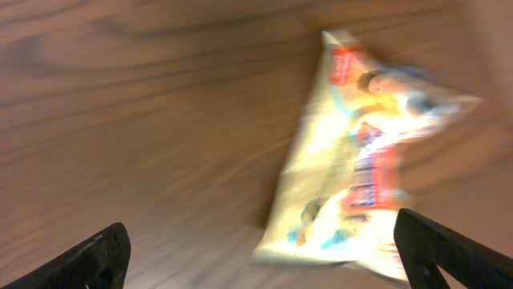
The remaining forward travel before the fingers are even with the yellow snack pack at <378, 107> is 180 millimeters.
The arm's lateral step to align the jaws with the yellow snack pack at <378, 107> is 124 millimeters to the right.
